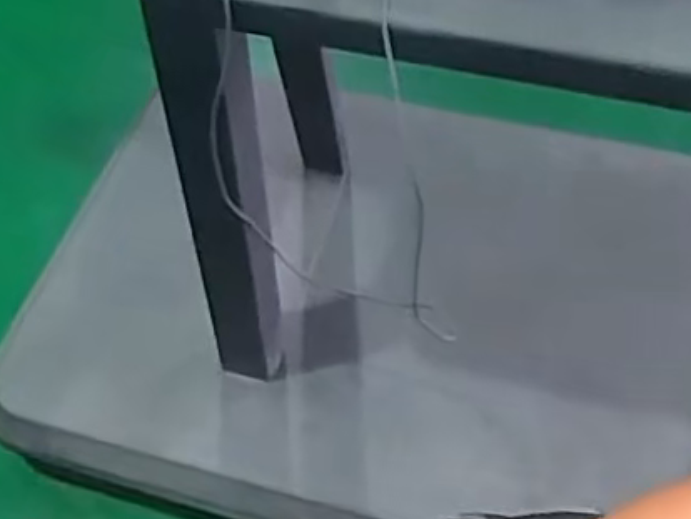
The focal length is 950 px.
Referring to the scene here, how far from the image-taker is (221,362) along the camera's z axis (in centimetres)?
95.8

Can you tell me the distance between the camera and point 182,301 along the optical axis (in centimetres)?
101.6

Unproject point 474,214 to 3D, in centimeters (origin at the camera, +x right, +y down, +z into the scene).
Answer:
(14.1, -5.2, 104.9)

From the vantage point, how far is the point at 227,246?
35.51 inches

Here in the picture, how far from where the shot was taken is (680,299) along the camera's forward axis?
3.257 feet

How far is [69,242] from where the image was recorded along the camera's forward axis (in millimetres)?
1035

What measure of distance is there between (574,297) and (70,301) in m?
0.519

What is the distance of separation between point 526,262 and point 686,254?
0.165m

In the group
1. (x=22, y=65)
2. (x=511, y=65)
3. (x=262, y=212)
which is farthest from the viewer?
(x=22, y=65)

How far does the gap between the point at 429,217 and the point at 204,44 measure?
48.2cm

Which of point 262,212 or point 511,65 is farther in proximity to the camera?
point 262,212

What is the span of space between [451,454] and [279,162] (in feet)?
1.209

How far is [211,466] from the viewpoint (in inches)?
35.41

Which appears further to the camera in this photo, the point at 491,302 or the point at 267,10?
the point at 491,302

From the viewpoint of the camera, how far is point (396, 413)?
0.927m

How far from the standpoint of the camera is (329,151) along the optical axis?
42.32 inches

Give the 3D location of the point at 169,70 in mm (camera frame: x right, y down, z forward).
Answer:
(-120, -128, 631)

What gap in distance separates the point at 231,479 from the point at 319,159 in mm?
368

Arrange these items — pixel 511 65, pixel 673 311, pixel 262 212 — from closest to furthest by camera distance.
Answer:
pixel 511 65, pixel 262 212, pixel 673 311

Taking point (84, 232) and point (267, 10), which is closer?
point (267, 10)

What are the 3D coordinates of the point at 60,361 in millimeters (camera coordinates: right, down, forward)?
(-277, 96, 939)

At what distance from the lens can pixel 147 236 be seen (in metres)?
1.064

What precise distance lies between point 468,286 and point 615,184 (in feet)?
0.669
